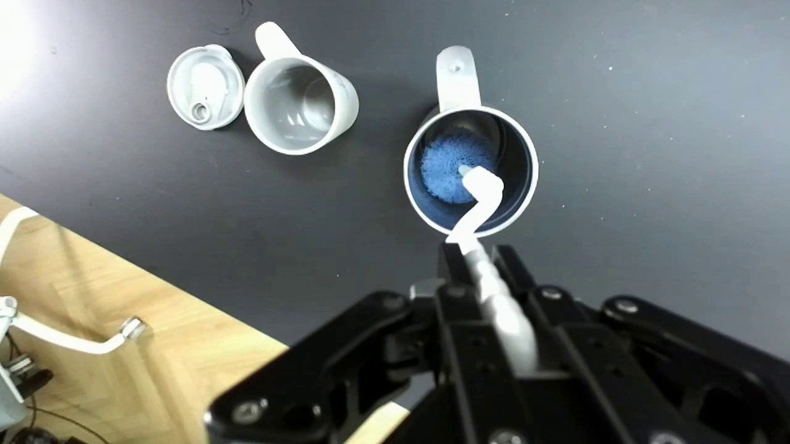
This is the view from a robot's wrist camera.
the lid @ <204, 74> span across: 8.9 centimetres
